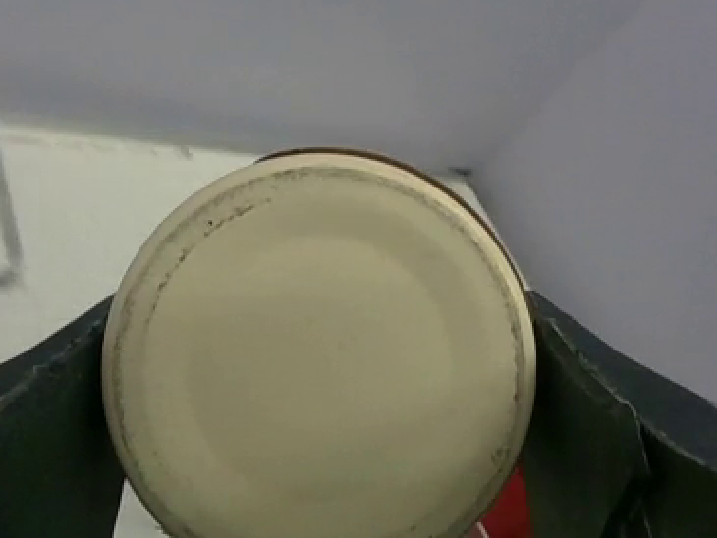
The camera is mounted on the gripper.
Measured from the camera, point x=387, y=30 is 30.3in away.
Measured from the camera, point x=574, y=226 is 40.5in away.
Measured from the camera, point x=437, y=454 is 4.8in away.
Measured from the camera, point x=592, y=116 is 39.9in away.
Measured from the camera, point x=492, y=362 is 4.8in away.
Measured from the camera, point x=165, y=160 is 28.7in away.
